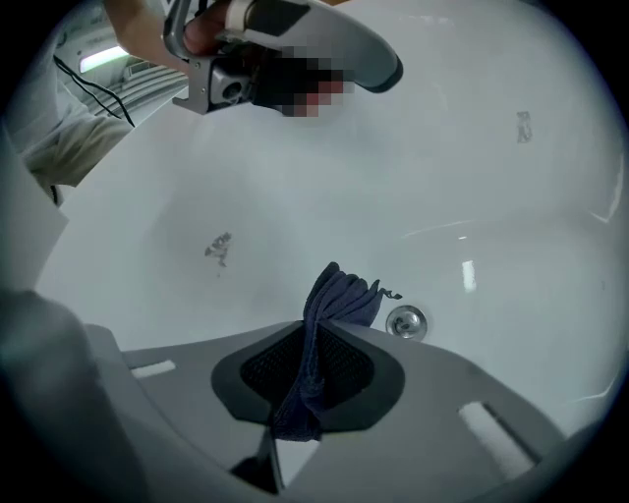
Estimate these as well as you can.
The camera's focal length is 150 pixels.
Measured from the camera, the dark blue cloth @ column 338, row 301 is 0.112 meters away.
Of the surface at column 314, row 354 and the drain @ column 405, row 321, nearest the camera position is the surface at column 314, row 354.
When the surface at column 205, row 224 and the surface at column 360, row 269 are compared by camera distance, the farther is the surface at column 360, row 269.
